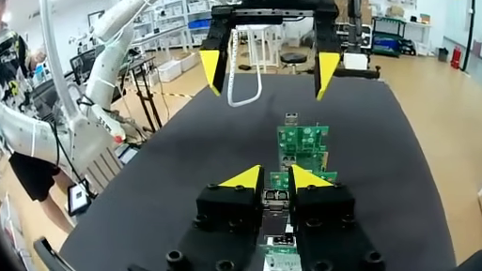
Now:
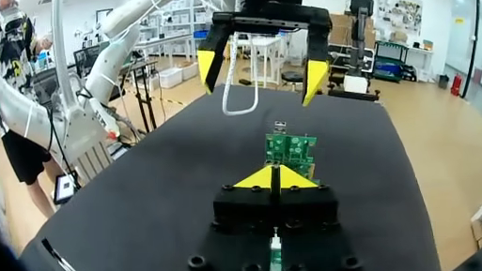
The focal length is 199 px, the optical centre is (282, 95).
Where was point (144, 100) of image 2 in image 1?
[145, 97]
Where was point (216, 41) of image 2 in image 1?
[219, 39]
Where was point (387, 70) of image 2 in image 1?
[386, 45]
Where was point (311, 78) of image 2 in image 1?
[324, 71]
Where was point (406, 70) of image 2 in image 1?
[405, 45]
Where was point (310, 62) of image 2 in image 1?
[321, 54]
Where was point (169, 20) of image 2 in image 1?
[162, 14]
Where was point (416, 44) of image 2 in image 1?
[413, 18]
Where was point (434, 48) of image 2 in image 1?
[432, 21]
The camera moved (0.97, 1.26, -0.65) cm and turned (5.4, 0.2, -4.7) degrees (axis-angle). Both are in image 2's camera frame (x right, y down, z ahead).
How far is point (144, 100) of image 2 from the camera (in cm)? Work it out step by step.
Same point in image 1: (145, 97)
Lens distortion: too large to triangulate
Depth by eye ≈ 141.5 cm
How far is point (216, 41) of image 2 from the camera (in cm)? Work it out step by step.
Same point in image 1: (219, 39)
Lens distortion: too large to triangulate
Depth by eye ≈ 18.8 cm
